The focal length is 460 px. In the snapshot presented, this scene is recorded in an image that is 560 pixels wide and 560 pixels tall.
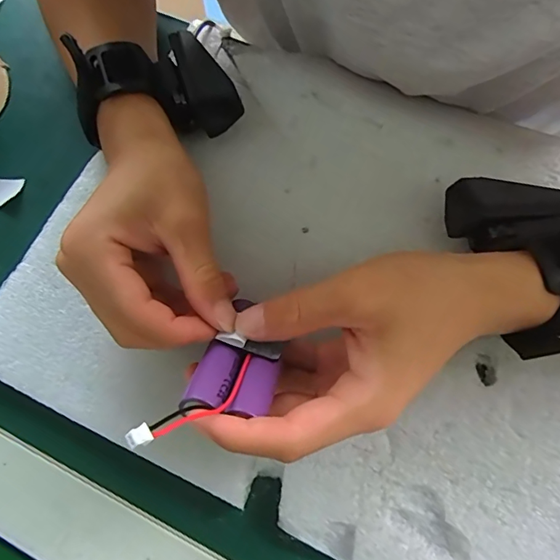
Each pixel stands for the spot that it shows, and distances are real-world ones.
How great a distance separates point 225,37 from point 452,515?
0.334 m

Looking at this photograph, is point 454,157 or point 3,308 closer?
point 3,308

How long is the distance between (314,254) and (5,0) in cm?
31.8

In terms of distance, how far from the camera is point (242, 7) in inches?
12.71

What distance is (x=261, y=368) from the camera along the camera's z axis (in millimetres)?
207

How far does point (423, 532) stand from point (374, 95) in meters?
0.254

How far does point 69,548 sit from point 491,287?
23.8cm

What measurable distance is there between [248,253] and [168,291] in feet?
0.167

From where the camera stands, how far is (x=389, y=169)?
11.45 inches

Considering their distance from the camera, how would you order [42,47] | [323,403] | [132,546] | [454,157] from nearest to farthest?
[323,403], [132,546], [454,157], [42,47]

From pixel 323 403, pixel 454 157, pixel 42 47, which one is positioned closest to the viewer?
pixel 323 403

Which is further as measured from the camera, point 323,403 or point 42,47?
point 42,47

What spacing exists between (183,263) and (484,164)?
196 mm

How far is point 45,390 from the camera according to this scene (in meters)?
0.247

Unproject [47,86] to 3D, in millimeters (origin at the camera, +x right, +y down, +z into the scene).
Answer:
(-166, -138, 317)

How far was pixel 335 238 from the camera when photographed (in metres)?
0.280

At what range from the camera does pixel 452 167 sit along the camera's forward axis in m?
0.288

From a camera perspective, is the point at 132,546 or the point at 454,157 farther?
the point at 454,157

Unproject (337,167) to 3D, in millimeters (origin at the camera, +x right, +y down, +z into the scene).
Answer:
(37, -72, 291)

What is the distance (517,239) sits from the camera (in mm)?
238

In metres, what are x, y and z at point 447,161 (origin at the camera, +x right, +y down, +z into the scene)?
(0.105, -0.075, 0.289)

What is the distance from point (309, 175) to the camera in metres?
0.289

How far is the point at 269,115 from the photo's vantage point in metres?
0.301
